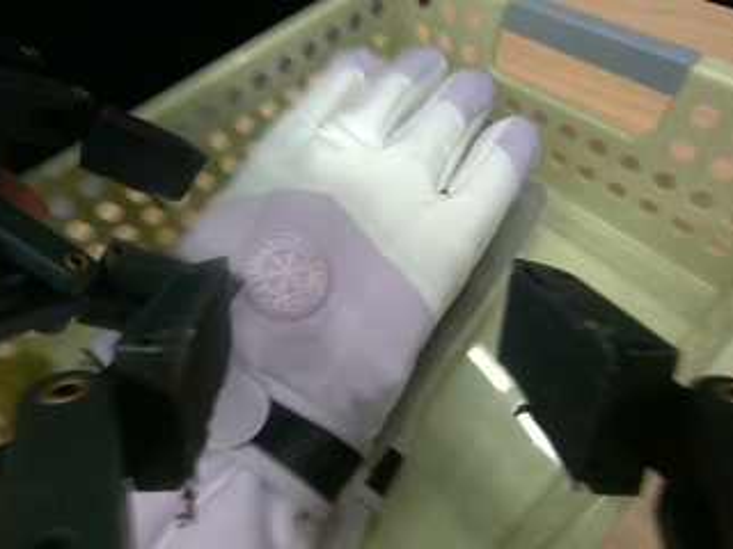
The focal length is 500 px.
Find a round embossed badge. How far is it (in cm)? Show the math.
Location: (287, 264)
Endpoints: (243, 275), (328, 275)
Apparent size = 328 − 243 = 85 px
Physical size ≈ 2.8 cm
Depth = focal length × physical size ÷ apparent size = 500 × 2.8 ÷ 85 = 16.5 cm
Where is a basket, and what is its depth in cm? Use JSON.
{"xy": [670, 225], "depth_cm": 20.9}
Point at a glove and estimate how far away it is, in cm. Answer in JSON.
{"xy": [353, 218], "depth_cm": 17.5}
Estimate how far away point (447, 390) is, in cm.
20.5
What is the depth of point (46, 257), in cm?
11.0
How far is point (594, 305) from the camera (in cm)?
8.0
